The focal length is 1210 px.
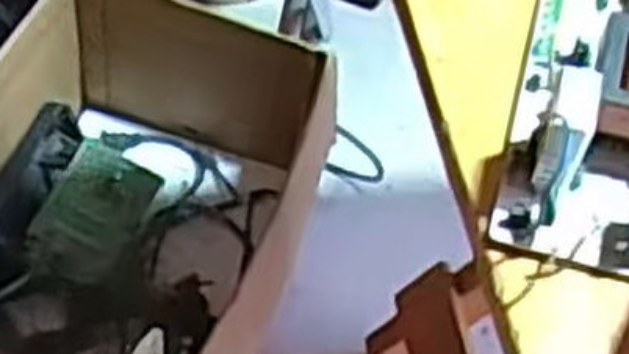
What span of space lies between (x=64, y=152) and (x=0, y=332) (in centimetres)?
18.3

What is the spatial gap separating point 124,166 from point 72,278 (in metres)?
0.11

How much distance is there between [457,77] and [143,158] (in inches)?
24.21

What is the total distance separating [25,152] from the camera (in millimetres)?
1036

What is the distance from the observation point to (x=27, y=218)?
1050 mm

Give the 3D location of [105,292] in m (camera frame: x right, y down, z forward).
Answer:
(-0.172, 0.095, 0.987)

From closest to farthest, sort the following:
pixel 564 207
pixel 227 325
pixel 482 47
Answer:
1. pixel 564 207
2. pixel 482 47
3. pixel 227 325

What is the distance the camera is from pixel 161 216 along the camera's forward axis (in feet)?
3.42

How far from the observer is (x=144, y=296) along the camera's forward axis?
989 mm

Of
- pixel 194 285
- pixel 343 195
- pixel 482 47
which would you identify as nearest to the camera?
pixel 482 47

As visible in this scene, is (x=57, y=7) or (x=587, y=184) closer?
(x=587, y=184)

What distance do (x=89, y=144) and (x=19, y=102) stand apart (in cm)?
8.6

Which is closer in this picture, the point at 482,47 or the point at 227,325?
the point at 482,47

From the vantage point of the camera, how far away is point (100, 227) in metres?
1.02

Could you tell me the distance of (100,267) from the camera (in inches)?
39.19

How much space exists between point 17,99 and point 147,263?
17.6cm

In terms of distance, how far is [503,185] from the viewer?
0.47 metres

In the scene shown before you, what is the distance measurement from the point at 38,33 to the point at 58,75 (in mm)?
61

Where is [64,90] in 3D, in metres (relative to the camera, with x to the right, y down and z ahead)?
(-0.224, -0.078, 1.079)

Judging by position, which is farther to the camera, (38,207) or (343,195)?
(343,195)

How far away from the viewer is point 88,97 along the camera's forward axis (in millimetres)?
1139

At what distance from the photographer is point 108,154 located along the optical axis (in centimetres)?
105.1

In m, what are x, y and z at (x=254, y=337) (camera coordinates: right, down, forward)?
(-0.045, 0.120, 0.901)
